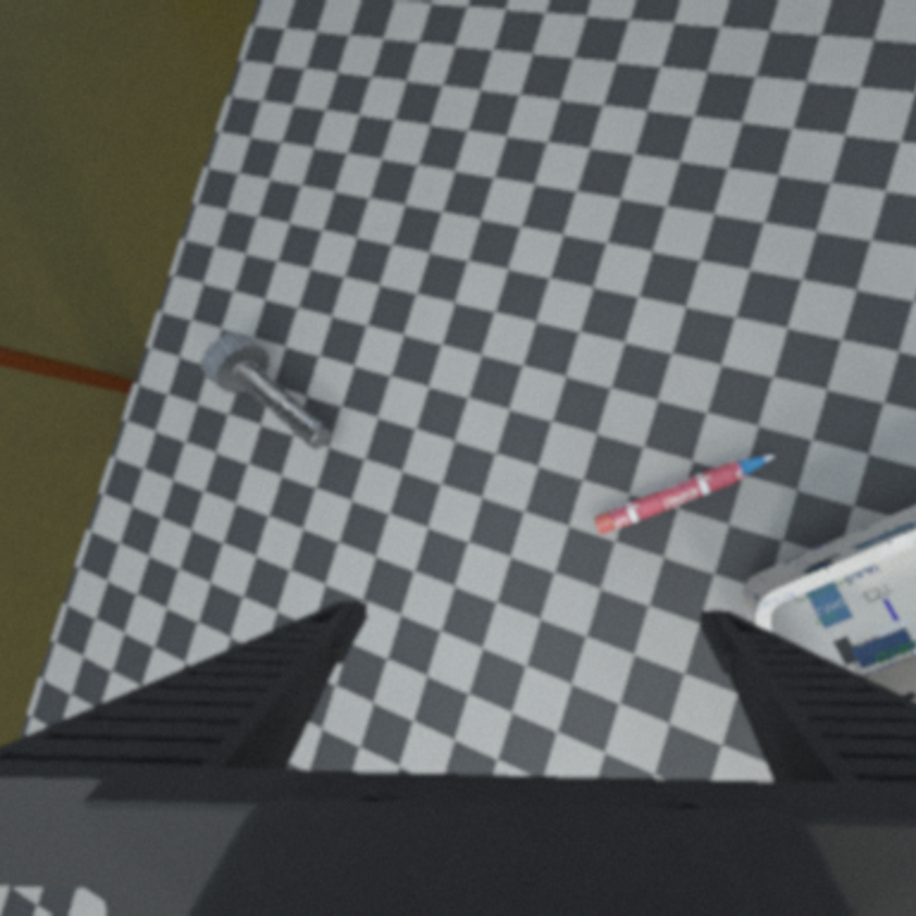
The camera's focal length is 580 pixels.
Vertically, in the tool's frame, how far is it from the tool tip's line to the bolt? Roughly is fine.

Up: 18 mm.

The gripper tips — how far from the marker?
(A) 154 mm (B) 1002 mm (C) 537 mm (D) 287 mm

D

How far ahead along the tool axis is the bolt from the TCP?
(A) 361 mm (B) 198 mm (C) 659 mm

A

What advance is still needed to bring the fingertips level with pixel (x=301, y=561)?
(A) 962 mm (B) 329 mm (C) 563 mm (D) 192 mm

B

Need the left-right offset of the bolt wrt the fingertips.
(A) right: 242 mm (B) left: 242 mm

B

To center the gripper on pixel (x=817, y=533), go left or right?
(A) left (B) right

B

